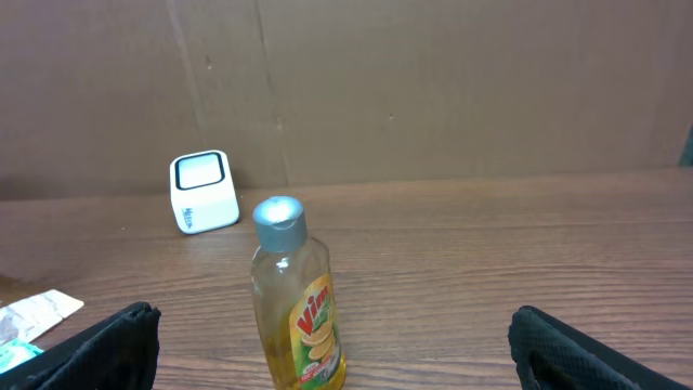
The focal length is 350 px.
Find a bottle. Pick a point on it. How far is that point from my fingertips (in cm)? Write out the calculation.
Where the fingertips would meet: at (342, 322), depth ≈ 9.5 cm
Bottle: at (289, 274), depth ≈ 22.2 cm
Ahead = object depth - fingertip depth = 22.2 - 9.5 = 12.7 cm
Right of the fingertips ≈ -3.4 cm
Down from the fingertips ≈ 1.6 cm
Straight-line distance = √(ahead² + right² + down²) = √(12.7² + (-3.4)² + 1.6²) = 13.2 cm
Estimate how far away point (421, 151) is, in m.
0.605
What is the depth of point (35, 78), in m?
0.622
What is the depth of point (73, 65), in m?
0.603
